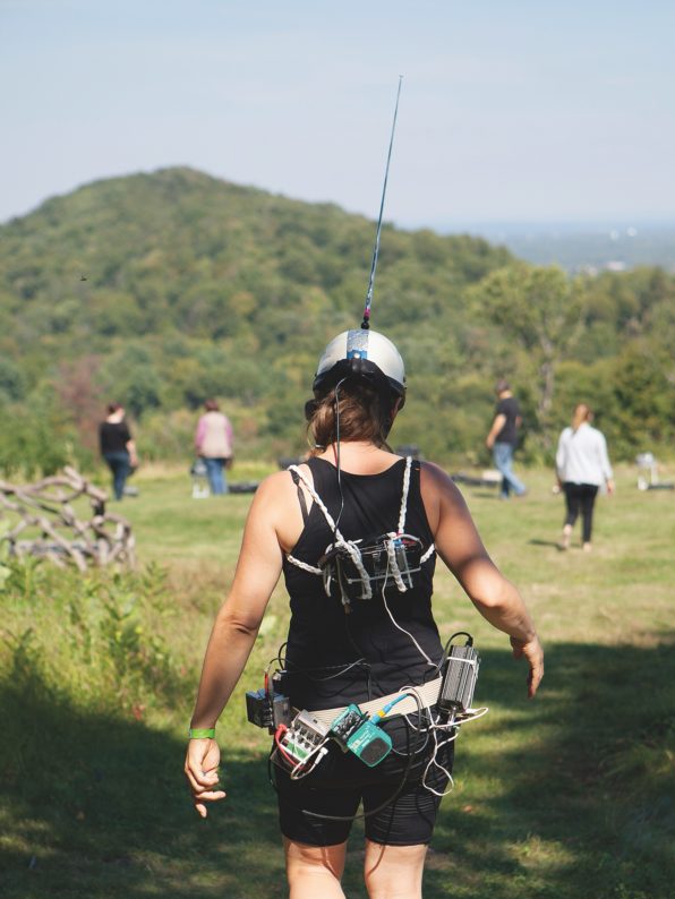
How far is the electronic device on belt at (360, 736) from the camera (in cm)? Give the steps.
Edge pixels: (336, 716), (388, 755)
Physical size ≈ 16.6 cm
Size in the image = √((388 - 336)² + (755 - 716)²) = 65 px
Focal length ≈ 1220 px
Depth = focal length × physical size / size in the image = 1220 × 16.6 / 65 = 311.6 cm
